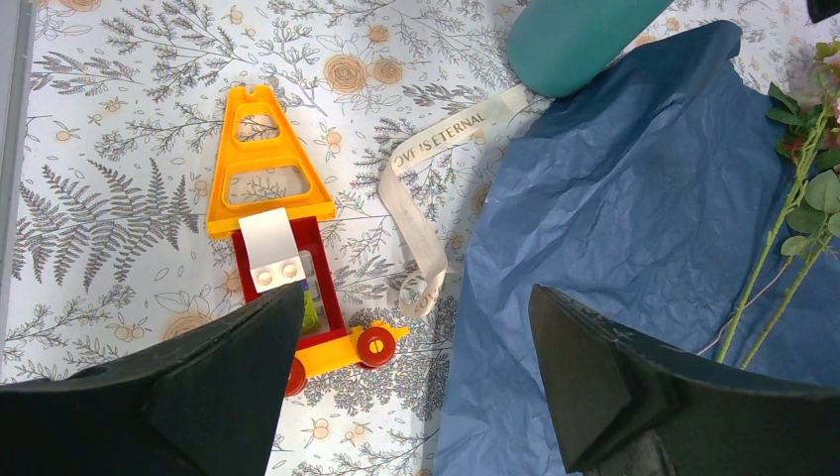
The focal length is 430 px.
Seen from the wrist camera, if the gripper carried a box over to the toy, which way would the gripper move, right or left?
Left.
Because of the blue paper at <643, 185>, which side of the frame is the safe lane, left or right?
Left.
